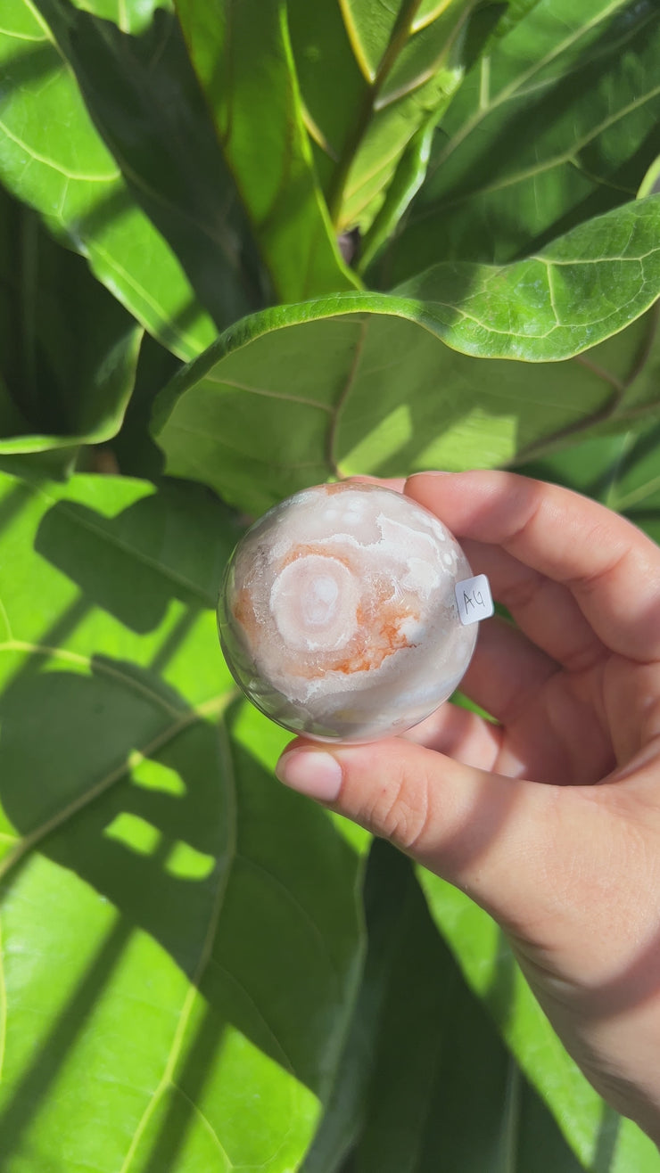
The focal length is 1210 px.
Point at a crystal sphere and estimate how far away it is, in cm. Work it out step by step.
Position in the image: (345, 612)
Edge pixels: (343, 483), (350, 739)
Size in pixels = sqrt((350 - 343)^2 + (739 - 483)^2) = 256 px
Physical size: about 5.8 cm
Distance from the camera = focal length * physical size / size in pixels = 1210 * 5.8 / 256 = 27.4 cm
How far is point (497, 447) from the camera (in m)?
0.38
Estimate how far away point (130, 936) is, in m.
0.33
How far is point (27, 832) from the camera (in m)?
0.32
